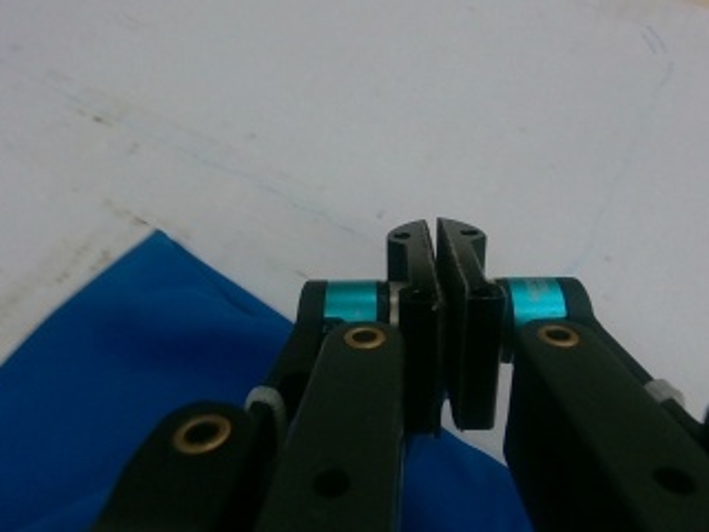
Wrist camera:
depth at the cloth at (114, 375)	6.5 inches
the spot at (543, 271) depth from viewpoint	6.7 inches
extra camera distance the spot at (696, 140) compared to the spot at (654, 457)	5.6 inches
depth order the spot at (3, 433) vs the spot at (574, 162) - farther	the spot at (574, 162)
the spot at (14, 302) distance to camera	7.6 inches
distance from camera to the spot at (202, 233)	7.8 inches
